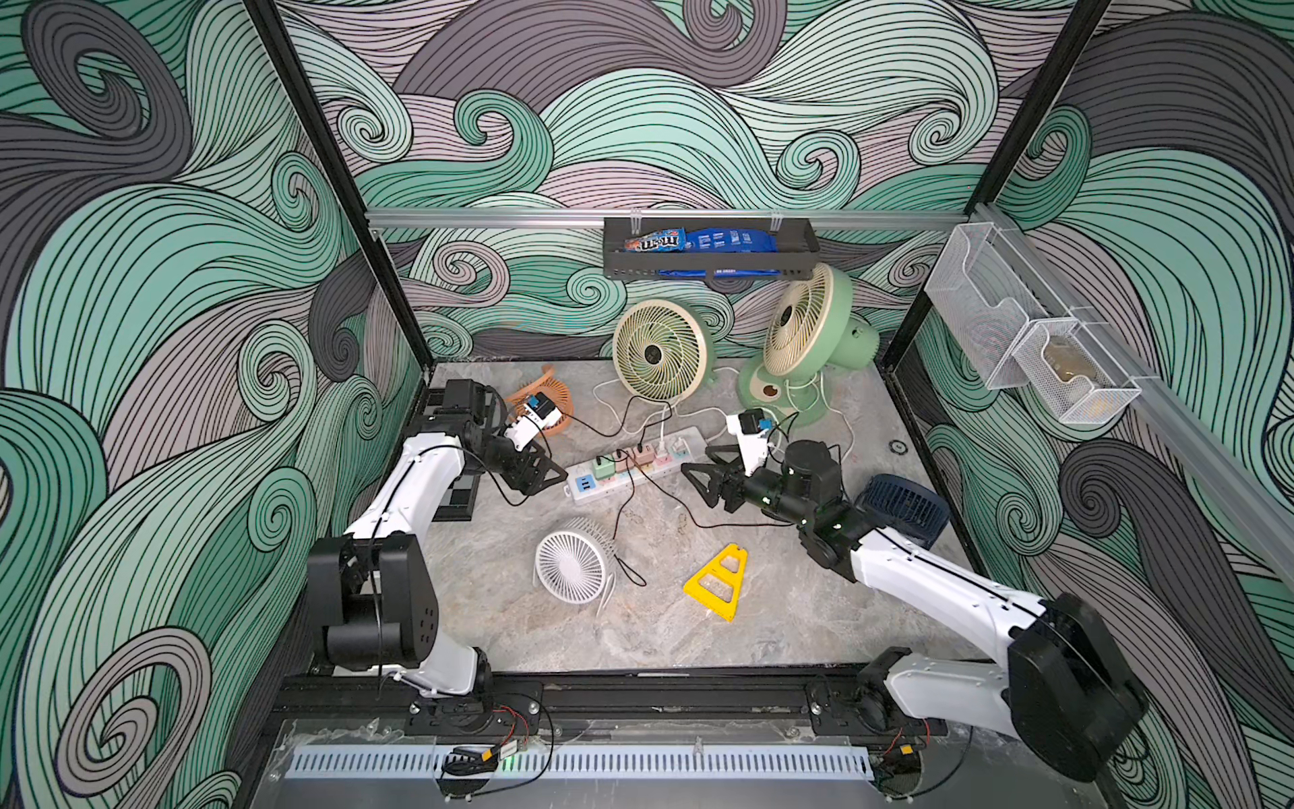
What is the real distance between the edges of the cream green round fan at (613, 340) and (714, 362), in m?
0.241
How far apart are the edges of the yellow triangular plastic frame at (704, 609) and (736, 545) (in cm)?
12.7
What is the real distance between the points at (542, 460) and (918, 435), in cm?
89.4
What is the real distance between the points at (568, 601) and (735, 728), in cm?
31.5
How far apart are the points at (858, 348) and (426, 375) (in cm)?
101.1
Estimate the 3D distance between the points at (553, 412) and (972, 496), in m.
0.850
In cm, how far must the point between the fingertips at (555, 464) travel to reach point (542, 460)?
9.1
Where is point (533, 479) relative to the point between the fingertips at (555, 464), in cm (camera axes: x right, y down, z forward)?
-1.8, 1.1, -9.5
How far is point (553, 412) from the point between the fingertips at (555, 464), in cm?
12.0
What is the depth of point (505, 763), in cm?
70.7
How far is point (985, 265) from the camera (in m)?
0.942
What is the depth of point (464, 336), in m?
1.229
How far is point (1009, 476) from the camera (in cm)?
89.3
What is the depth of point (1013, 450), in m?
0.879
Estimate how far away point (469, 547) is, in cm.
92.3
